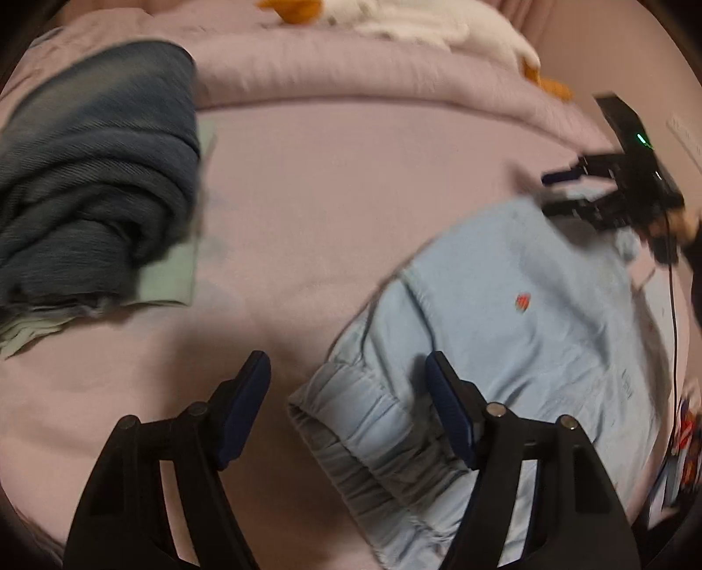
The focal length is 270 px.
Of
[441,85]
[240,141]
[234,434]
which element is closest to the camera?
[234,434]

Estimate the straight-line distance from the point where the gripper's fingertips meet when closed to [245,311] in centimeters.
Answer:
6.0

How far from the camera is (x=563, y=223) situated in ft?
0.717

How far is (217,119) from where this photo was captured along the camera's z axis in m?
0.217

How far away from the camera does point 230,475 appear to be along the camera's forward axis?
0.302 feet

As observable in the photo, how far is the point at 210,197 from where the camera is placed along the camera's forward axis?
0.165m

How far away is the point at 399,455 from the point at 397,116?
331mm

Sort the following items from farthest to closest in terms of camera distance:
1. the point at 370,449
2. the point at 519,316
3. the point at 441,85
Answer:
the point at 441,85
the point at 519,316
the point at 370,449

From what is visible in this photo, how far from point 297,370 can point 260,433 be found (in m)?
0.037

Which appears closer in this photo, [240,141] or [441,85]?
[240,141]

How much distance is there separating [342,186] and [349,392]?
145 mm

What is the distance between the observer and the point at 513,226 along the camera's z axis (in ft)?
0.627

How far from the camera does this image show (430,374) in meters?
0.109

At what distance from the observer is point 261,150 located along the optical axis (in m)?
0.199

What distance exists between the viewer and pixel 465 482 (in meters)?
0.096

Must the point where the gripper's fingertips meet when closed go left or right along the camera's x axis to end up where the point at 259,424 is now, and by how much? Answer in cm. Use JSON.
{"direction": "left", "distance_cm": 4.2}

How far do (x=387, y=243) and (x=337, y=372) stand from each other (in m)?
0.091

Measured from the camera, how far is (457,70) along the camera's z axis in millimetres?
262

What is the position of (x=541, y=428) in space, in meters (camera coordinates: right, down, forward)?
(0.063, 0.047, 0.064)

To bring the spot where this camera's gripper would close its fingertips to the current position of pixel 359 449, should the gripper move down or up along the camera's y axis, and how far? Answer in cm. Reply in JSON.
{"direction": "down", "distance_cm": 3.7}

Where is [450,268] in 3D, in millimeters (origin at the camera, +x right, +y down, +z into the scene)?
(59, -11, 154)

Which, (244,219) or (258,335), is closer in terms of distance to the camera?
(258,335)

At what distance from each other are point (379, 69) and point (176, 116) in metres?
0.270

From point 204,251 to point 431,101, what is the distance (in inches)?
14.09

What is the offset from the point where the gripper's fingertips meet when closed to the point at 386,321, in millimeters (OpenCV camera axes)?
(17, -18, 1)

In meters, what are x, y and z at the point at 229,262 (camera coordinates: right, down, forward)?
(-0.071, -0.014, 0.145)
